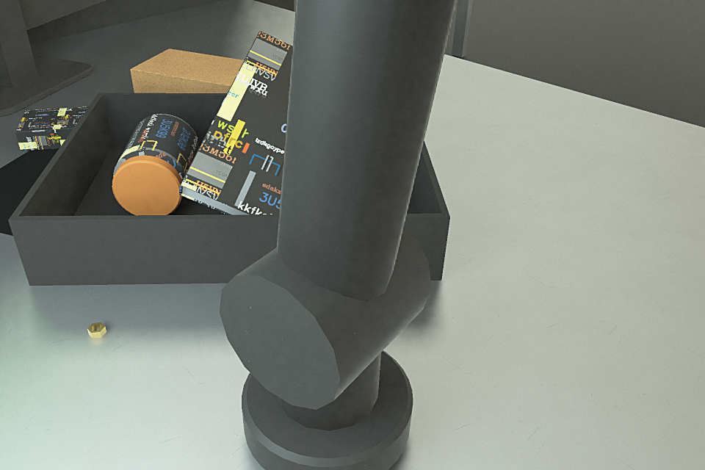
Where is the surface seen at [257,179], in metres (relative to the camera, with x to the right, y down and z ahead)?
(-0.097, -0.057, 0.654)

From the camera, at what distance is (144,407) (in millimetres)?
496

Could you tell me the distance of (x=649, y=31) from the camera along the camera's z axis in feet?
11.62

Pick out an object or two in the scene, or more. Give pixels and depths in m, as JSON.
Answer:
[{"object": "nut", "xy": [97, 330], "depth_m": 0.566}]

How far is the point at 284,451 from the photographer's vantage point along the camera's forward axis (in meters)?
0.43

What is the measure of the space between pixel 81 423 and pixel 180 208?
0.30 metres

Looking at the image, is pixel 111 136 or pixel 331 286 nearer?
pixel 331 286

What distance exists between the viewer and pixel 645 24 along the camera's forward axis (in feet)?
12.01

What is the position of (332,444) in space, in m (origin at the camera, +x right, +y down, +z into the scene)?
(-0.014, 0.141, 0.431)

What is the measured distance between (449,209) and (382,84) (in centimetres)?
47.6

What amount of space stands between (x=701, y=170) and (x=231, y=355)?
67.2 cm

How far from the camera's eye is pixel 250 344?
1.326ft

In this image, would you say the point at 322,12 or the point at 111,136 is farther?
the point at 111,136

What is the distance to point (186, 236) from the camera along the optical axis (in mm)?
592

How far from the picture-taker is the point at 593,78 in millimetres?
2908

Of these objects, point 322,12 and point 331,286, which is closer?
point 322,12

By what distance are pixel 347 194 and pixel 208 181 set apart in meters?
0.34

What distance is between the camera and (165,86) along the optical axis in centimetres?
91.4
